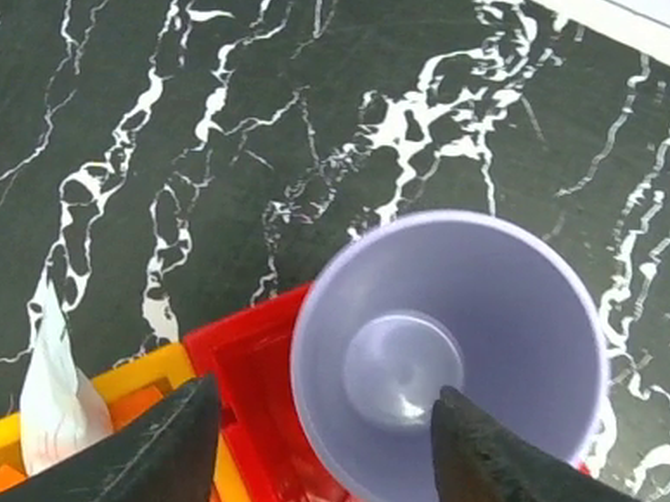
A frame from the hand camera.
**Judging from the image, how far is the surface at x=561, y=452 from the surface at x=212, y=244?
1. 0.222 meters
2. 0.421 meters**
1. 0.222 meters

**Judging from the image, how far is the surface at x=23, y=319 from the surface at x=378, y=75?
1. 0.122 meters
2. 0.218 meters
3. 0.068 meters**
2. 0.218 meters

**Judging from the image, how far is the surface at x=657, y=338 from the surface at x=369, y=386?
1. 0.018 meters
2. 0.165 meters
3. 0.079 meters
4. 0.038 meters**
2. 0.165 meters

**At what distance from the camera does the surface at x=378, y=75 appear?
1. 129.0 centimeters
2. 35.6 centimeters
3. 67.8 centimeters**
2. 35.6 centimeters

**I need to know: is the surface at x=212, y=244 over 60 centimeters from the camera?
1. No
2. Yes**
1. No

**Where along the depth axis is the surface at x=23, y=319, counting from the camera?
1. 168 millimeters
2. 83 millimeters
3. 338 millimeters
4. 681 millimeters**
3. 338 millimeters

